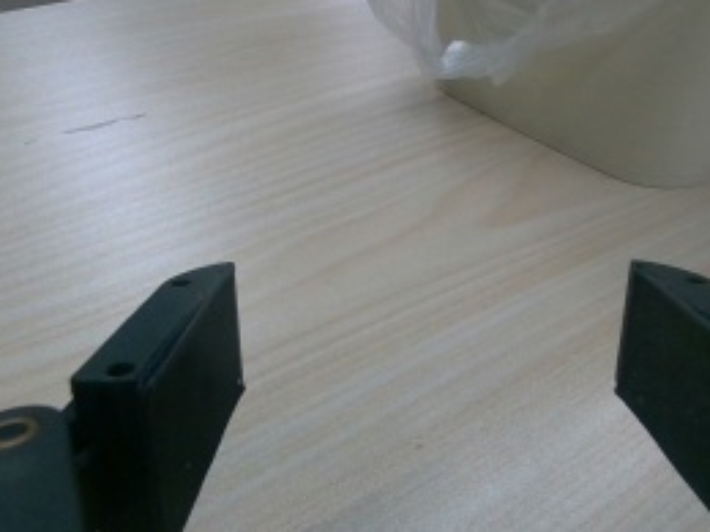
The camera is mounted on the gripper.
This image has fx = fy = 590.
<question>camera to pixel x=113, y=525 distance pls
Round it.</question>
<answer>About 0.07 metres</answer>
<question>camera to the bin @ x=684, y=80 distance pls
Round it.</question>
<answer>About 0.19 metres</answer>
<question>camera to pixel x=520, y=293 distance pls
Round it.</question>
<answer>About 0.18 metres</answer>
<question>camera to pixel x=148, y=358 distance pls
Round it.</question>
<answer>About 0.07 metres</answer>
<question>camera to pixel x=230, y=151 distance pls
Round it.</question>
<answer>About 0.25 metres</answer>
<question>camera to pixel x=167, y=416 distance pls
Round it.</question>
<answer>About 0.07 metres</answer>
